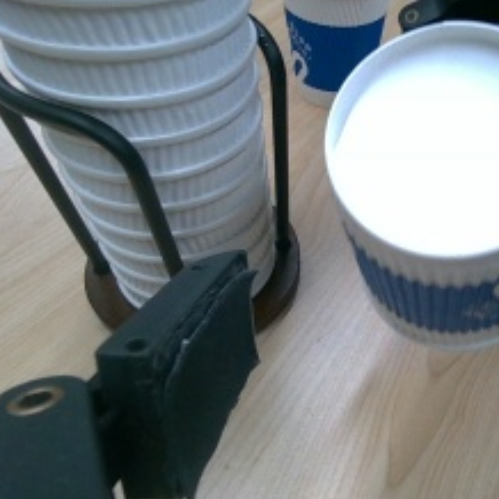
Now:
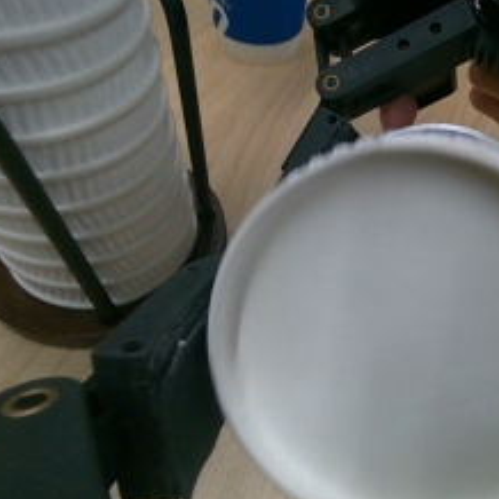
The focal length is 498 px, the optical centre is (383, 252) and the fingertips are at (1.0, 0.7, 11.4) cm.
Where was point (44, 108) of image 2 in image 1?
[174, 152]
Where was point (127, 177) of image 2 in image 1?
[227, 209]
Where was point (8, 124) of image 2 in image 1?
[146, 164]
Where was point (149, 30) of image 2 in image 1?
[256, 87]
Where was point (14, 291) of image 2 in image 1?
[121, 302]
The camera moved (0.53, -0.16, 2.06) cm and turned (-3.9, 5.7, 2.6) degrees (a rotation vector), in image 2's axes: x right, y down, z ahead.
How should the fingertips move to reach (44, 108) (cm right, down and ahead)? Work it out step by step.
In image 1: (174, 152)
Lens distortion: small
With the camera's turn undone = (174, 152) rotated by (3.9, -5.7, -2.6) degrees = (103, 122)
Parallax in x = 103 - 44 = 59 px
Pixels from centre = 103 - 383 = -280 px
Depth = (focal length · move right - pixels from centre · move ahead) / parallax = (498 · 0.53 - (-280) · 2.06) / 59 = (263.94 - (-576.8)) / 59 = 840.74 / 59 = 14.2 cm
Right of the camera = (x - centre x) · depth / focal length = (44 - 383) · 14.2 / 498 = -9.7 cm
Down from the camera = (y - centre y) · depth / focal length = (108 - 252) · 14.2 / 498 = -4.1 cm
From the fingertips = (right, down, depth) - fingertips = (-9.7, -4.1, 14.2) - (1.0, 0.7, 11.4) = (-10.7, -4.8, 2.8) cm
Between the fingers? no
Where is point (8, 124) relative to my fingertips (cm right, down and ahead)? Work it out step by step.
In image 1: (146, 164)
Lens distortion: small
With the camera's turn undone = (146, 164) rotated by (3.9, -5.7, -2.6) degrees = (73, 135)
Parallax in x = 73 - 8 = 65 px
Pixels from centre = 73 - 383 = -310 px
Depth = (focal length · move right - pixels from centre · move ahead) / parallax = (498 · 0.53 - (-310) · 2.06) / 65 = (263.94 - (-638.6)) / 65 = 902.54 / 65 = 13.9 cm
Right of the camera = (x - centre x) · depth / focal length = (8 - 383) · 13.9 / 498 = -10.5 cm
Down from the camera = (y - centre y) · depth / focal length = (124 - 252) · 13.9 / 498 = -3.6 cm
From the fingertips = (right, down, depth) - fingertips = (-10.5, -3.6, 13.9) - (1.0, 0.7, 11.4) = (-11.5, -4.3, 2.5) cm
Between the fingers? no
